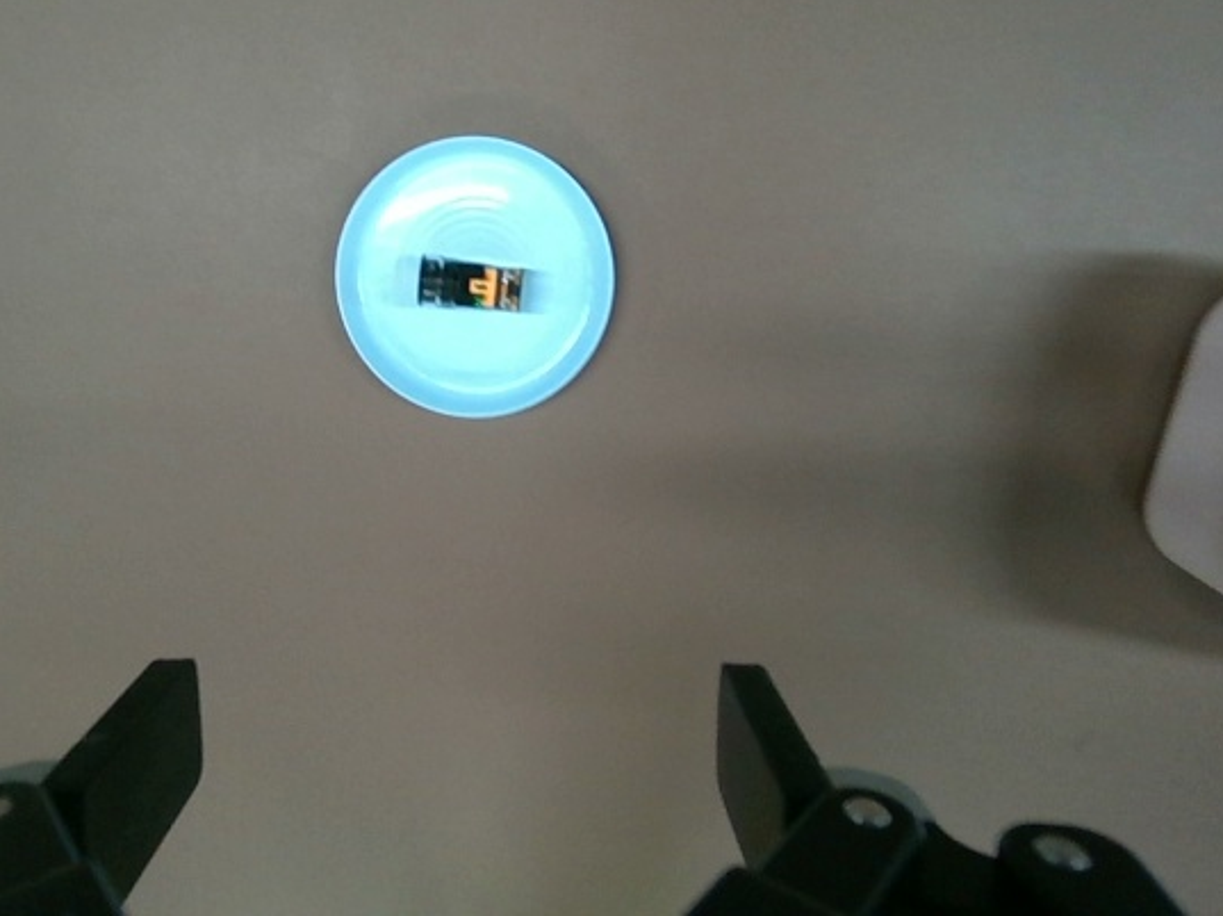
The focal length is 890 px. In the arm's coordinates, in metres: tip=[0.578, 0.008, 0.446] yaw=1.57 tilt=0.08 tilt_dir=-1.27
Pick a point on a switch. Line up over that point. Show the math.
Switch: at (474, 288)
Going straight down, the gripper lands at: (553, 395)
Gap right in the image ≈ -0.049 m
Gap up in the image ≈ 0.075 m
Image right, in the arm's axes = (cos(yaw), sin(yaw)) = (cos(1.57), sin(1.57)) = (0.001, 1.000)
Image up, in the arm's axes = (-sin(yaw), cos(yaw)) = (-1.000, 0.001)
Move = gap right × image right + gap up × image up = -0.049 × (0.001, 1.000) + 0.075 × (-1.000, 0.001) = (-0.075, -0.049) m
Goal = tip + move = (0.578, 0.008) + (-0.075, -0.049) = (0.503, -0.041) m
Distance to move = √((-0.075)² + (-0.049)²) = 0.090 m
Already lined up (within 0.02 m)? 0.090 ≥ 0.02, so no
